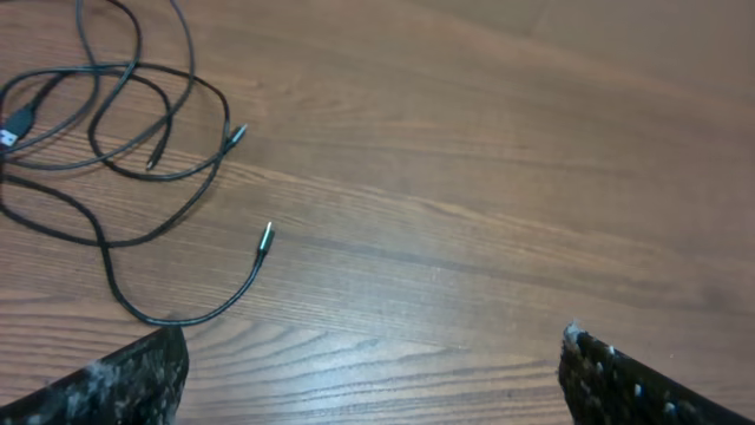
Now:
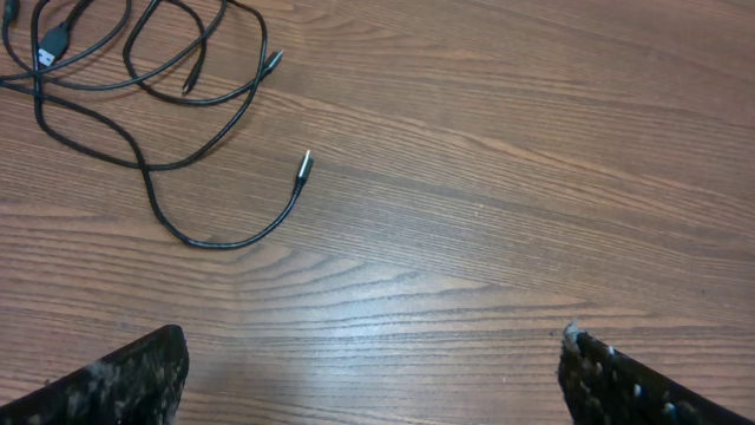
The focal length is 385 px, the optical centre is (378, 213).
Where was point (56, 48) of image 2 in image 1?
[19, 129]
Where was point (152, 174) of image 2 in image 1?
[112, 251]
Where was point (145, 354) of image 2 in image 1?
on the gripper
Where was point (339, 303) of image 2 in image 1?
[299, 376]
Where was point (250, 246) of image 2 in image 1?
[210, 320]
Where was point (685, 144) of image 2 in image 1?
[625, 202]
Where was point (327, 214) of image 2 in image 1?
[288, 284]
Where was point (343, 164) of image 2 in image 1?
[305, 234]
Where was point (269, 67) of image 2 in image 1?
[233, 141]
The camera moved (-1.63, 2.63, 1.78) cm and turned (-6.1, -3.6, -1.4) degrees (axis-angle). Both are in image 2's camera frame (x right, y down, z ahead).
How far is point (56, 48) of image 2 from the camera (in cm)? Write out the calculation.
Same point in image 1: (19, 129)
Lens distortion: small
With the camera's turn undone = (19, 129) rotated by (6.1, 3.6, 1.4) degrees = (55, 82)
Shift in y = 82 - 48 = 34 px
Pixels from centre = 82 - 213 = -131 px
Depth = (focal length * move down - pixels from centre * move ahead) / shift = (385 * 2.63 - (-131) * 1.78) / 34 = (1012.55 - (-233.18)) / 34 = 1245.73 / 34 = 36.6 cm
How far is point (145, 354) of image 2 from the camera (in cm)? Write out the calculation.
Same point in image 1: it moves with the camera, so can't triangulate
Depth by eye: about 7.9 cm
